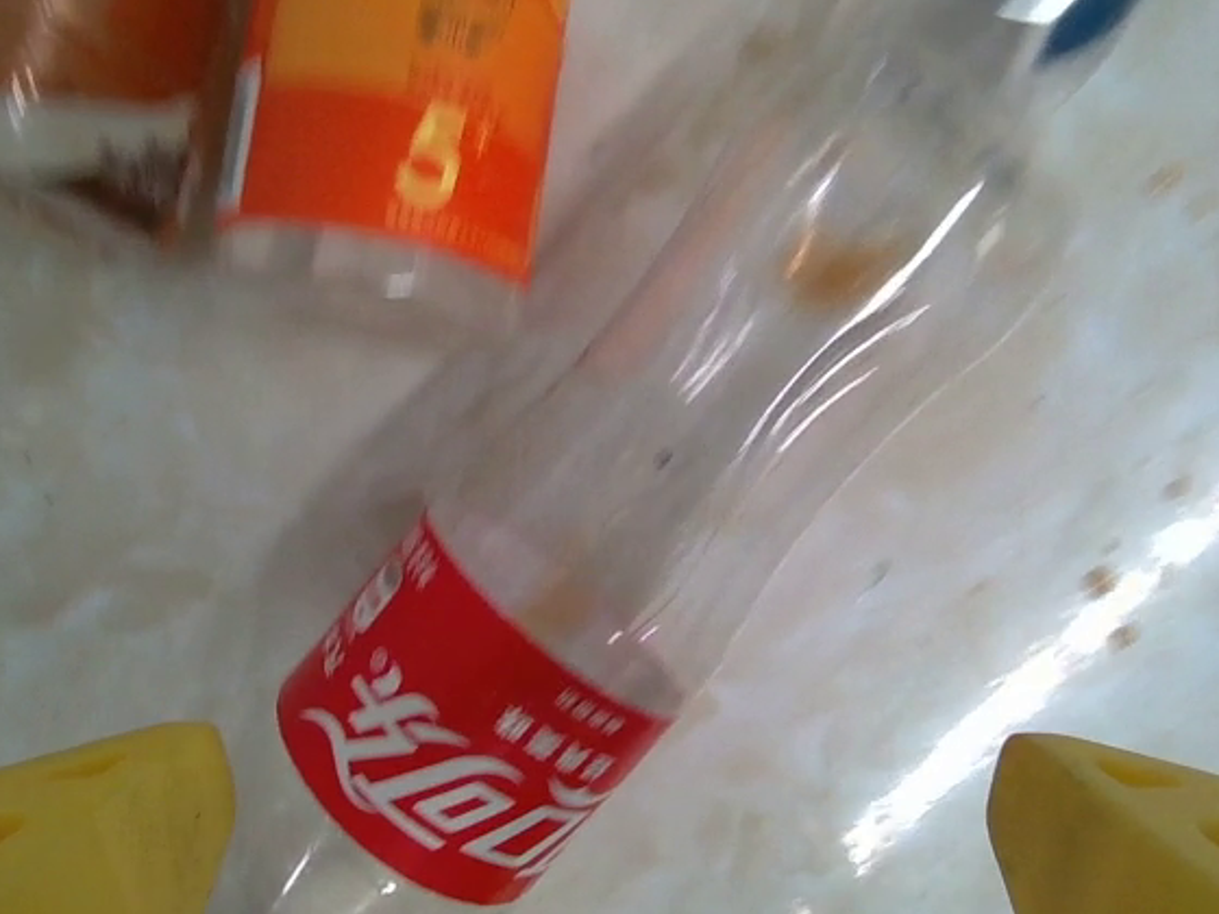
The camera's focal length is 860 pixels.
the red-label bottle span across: 5.6 centimetres
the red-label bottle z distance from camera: 13.6 centimetres
